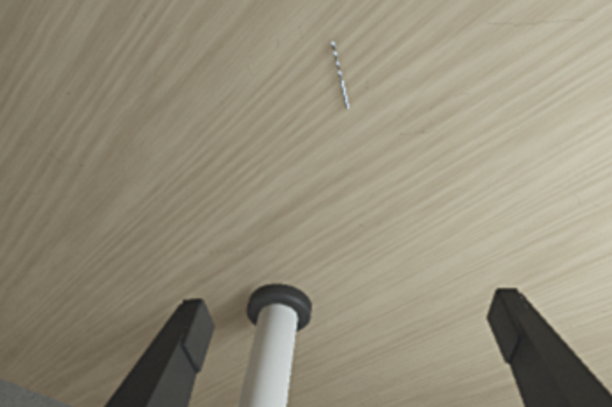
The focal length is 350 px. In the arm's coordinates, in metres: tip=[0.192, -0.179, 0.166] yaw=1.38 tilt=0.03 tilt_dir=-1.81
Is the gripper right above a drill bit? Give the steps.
Drill bit: at (341, 76)
Where the gripper would land: (347, 98)
Offset right in the picture: about -0.005 m
Offset up in the picture: about 0.020 m
Picture right, in the arm's axes = (cos(yaw), sin(yaw)) = (cos(1.38), sin(1.38)) = (0.190, 0.982)
Picture up, in the arm's axes = (-sin(yaw), cos(yaw)) = (-0.982, 0.190)
Move = offset right * picture right + offset up * picture up = -0.005 * (0.190, 0.982) + 0.020 * (-0.982, 0.190) = (-0.021, -0.001) m
Target = tip + move = (0.192, -0.179) + (-0.021, -0.001) = (0.171, -0.180) m
Length of the move = sqrt((-0.021)^2 + (-0.001)^2) = 0.021 m
Lined up (within 0.02 m)? 0.021 >= 0.02, so no
